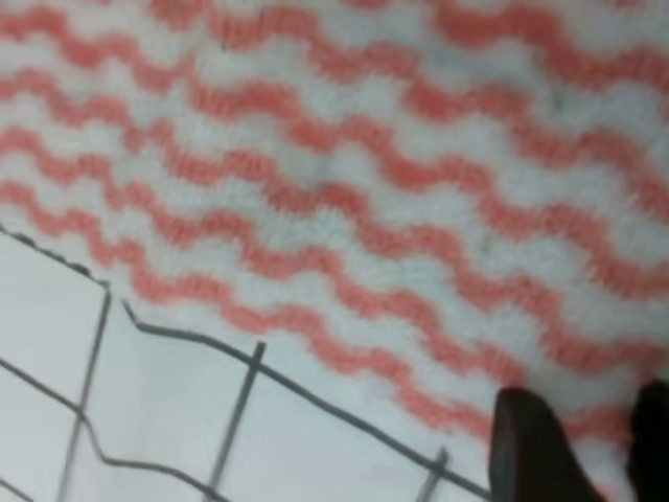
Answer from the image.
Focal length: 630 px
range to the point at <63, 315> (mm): 188
